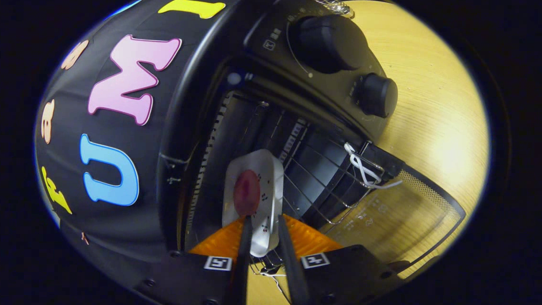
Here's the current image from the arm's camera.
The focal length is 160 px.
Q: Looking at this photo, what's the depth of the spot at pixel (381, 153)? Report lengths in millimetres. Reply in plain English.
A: About 118 mm from the camera.
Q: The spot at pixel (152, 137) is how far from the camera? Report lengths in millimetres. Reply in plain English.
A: About 424 mm.
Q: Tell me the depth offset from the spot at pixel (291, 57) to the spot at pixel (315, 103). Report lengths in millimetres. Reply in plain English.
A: It's 24 mm deeper.
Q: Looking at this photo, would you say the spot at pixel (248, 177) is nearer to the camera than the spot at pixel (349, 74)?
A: No
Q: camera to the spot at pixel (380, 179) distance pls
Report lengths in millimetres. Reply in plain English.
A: About 111 mm.
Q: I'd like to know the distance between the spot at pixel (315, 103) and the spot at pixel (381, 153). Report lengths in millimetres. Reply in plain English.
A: Straight line: 94 mm.
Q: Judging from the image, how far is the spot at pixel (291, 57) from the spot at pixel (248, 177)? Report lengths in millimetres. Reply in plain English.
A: That's roughly 175 mm.
